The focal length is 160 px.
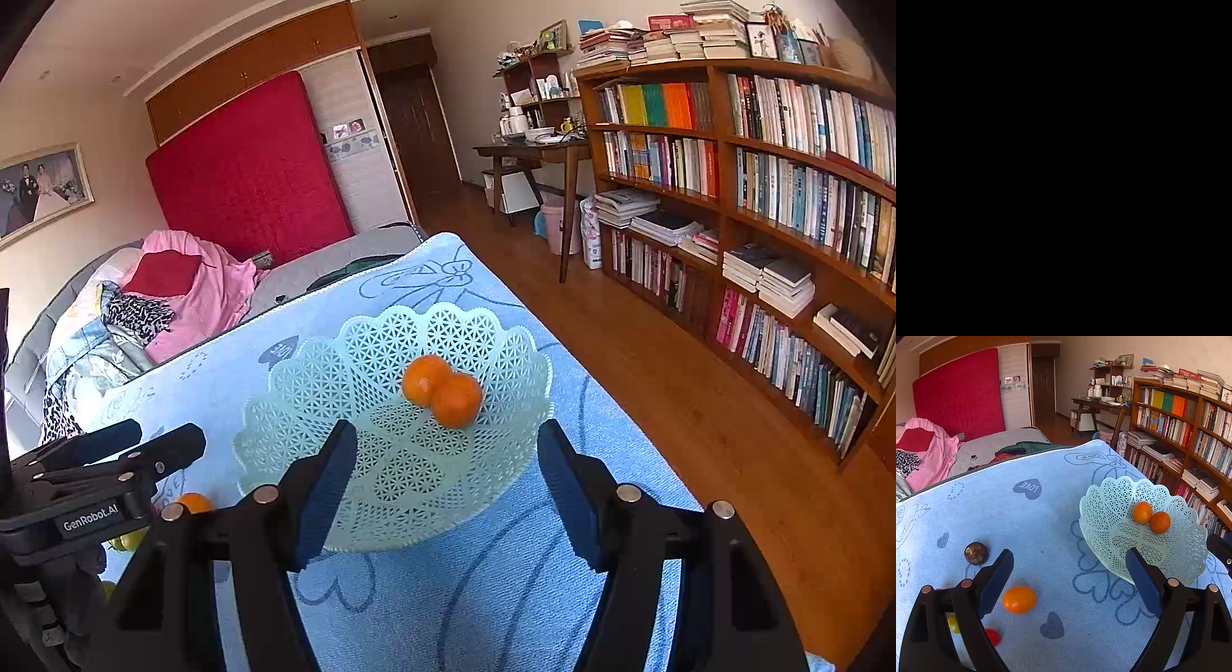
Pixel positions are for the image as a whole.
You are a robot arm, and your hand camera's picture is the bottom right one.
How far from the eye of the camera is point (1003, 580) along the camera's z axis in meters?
0.09

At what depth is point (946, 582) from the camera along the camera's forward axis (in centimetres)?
18.3

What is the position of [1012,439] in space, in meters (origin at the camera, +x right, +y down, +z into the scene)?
(-0.588, -0.720, 1.619)

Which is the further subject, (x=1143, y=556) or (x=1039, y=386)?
(x=1039, y=386)

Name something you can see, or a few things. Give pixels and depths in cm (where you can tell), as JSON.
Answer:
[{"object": "orange fruit", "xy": [1019, 599], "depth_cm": 15.7}, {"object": "blue cloth", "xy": [1024, 522], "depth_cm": 27.8}, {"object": "red fruit", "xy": [992, 637]}, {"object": "dark brown round fruit", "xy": [975, 553], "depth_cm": 20.8}, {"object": "yellow-green fruit", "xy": [953, 624]}, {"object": "mint lattice basket", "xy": [1182, 556], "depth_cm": 19.1}]

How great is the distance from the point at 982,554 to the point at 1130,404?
6.561 feet

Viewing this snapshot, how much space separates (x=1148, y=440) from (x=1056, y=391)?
4.18 meters

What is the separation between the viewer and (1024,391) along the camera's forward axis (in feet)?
8.41

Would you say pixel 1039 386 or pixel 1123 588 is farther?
pixel 1039 386

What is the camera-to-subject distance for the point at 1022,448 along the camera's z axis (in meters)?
0.84

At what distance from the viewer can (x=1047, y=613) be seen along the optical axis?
0.552 ft

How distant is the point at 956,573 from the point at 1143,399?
1.97 metres

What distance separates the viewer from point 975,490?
35.0cm

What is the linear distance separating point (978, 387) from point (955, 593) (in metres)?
3.13

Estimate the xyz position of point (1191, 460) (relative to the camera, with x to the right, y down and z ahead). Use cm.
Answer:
(107.7, -37.7, 99.7)

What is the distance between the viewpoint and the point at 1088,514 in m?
0.23

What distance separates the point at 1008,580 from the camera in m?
0.20

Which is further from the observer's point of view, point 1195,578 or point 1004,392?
point 1004,392
